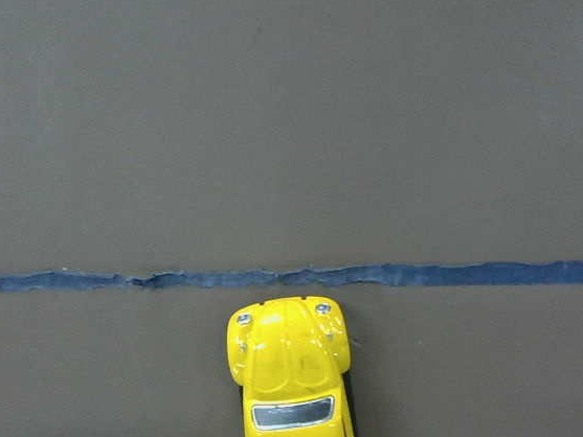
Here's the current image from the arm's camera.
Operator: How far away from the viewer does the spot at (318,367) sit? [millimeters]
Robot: About 179 millimeters.
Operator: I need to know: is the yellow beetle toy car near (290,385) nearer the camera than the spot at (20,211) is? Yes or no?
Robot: Yes.
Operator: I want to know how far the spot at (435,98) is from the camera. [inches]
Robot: About 8.3 inches.
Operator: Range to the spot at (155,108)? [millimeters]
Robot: About 214 millimeters.
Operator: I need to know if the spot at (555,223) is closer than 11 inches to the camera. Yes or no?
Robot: Yes.
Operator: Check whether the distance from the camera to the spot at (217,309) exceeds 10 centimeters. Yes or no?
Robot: Yes.
